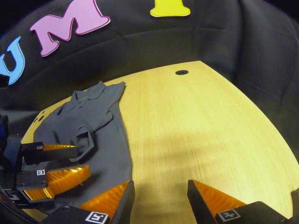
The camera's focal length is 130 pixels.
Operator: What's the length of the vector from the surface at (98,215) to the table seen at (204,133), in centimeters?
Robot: 24.2 cm
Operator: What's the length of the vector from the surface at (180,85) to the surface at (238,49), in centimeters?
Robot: 36.8 cm
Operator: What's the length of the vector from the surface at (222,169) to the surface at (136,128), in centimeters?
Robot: 21.4 cm
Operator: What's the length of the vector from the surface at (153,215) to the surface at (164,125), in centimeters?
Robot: 21.4 cm
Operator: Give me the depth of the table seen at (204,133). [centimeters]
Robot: 24.2 cm
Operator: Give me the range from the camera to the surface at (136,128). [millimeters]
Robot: 308 mm
